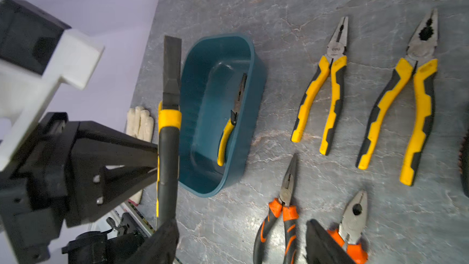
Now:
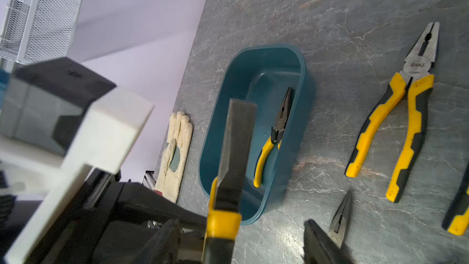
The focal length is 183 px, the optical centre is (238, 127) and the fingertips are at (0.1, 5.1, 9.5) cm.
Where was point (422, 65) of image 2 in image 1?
[338, 49]
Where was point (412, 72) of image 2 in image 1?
[332, 54]
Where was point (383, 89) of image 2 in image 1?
[315, 69]
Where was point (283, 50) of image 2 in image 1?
[236, 38]
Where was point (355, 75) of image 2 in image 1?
[295, 60]
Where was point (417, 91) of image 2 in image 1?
[336, 69]
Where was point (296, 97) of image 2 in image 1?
[248, 79]
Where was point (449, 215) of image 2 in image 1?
[359, 156]
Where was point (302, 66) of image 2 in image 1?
[252, 51]
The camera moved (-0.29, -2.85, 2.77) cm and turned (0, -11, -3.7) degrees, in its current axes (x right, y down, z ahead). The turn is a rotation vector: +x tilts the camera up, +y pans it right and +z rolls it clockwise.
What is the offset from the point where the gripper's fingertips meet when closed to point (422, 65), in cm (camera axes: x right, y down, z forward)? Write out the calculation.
Match in image 1: (338, 49)
Lens distortion: small
With the camera's turn undone = (338, 49) rotated by (0, 11, 3.7) degrees = (396, 47)
Parallax in x = 396 - 422 = -26 px
Pixels from centre = 396 - 238 = 158 px
Depth = (focal length * move right - pixels from centre * move ahead) / parallax = (183 * (-0.29) - 158 * 2.77) / (-26) = (-53.07 - 437.66) / (-26) = -490.73 / (-26) = 18.9 cm
Right of the camera: about 19.1 cm
Down from the camera: about -6.0 cm
From the fingertips = (right, down, depth) - fingertips = (19.1, -6.0, 18.9) - (0.1, 5.1, 9.5) = (19.0, -11.1, 9.4) cm
Is that point where the fingertips would close? no
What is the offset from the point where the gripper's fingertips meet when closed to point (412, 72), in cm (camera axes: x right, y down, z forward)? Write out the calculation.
Match in image 1: (332, 54)
Lens distortion: small
With the camera's turn undone = (332, 54) rotated by (0, 11, 3.7) degrees = (387, 52)
Parallax in x = 387 - 412 = -25 px
Pixels from centre = 387 - 238 = 149 px
Depth = (focal length * move right - pixels from centre * move ahead) / parallax = (183 * (-0.29) - 149 * 2.77) / (-25) = (-53.07 - 412.73) / (-25) = -465.8 / (-25) = 18.6 cm
Right of the camera: about 17.7 cm
Down from the camera: about -5.3 cm
From the fingertips = (right, down, depth) - fingertips = (17.7, -5.3, 18.6) - (0.1, 5.1, 9.5) = (17.6, -10.4, 9.1) cm
Is that point where the fingertips would close? no
